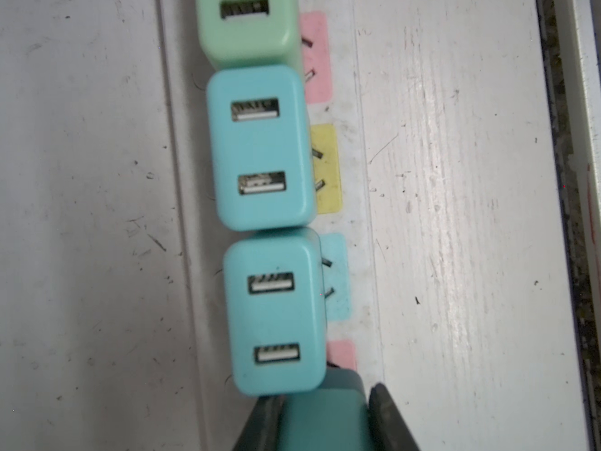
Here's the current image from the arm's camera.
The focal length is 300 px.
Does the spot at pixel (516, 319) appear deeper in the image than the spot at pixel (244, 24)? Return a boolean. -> True
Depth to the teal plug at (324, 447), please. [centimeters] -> 7.4 centimeters
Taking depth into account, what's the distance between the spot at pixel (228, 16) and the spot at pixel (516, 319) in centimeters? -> 17.7 centimeters
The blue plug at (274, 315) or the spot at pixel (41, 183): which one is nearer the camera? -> The blue plug at (274, 315)
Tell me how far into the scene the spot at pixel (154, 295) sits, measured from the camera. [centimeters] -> 16.3 centimeters
